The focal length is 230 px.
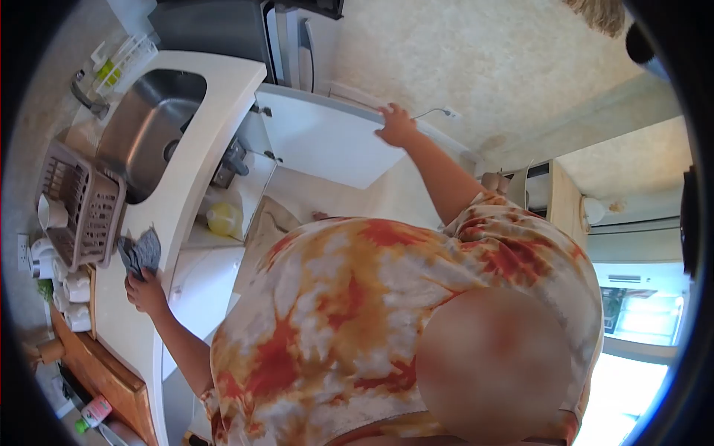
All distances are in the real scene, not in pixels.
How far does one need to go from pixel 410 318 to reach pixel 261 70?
23.64 inches

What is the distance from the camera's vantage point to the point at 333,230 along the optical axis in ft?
0.720

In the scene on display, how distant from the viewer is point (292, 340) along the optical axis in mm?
170

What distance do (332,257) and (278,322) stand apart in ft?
0.254

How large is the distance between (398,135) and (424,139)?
0.058 m

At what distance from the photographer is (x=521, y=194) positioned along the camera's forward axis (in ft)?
2.535

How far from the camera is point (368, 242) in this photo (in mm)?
193

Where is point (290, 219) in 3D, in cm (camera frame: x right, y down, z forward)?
(-34.0, -2.5, 128.1)

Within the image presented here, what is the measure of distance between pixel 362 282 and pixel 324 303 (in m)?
0.036

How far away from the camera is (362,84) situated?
1.249 m

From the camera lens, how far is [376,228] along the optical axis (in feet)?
0.686

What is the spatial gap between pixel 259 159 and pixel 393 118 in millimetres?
928

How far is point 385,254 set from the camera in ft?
0.590

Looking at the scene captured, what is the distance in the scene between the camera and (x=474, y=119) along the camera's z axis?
3.774 feet

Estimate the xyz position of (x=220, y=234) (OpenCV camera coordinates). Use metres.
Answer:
(-0.603, 0.052, 0.938)

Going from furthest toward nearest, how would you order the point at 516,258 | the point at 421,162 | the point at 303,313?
the point at 421,162
the point at 303,313
the point at 516,258

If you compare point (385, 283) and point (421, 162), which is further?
point (421, 162)

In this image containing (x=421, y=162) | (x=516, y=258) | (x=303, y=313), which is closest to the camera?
(x=516, y=258)

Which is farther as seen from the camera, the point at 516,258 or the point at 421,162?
the point at 421,162

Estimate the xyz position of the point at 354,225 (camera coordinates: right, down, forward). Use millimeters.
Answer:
(4, 2, 219)

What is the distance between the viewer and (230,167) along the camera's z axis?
39.76 inches

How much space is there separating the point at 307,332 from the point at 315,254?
0.068m
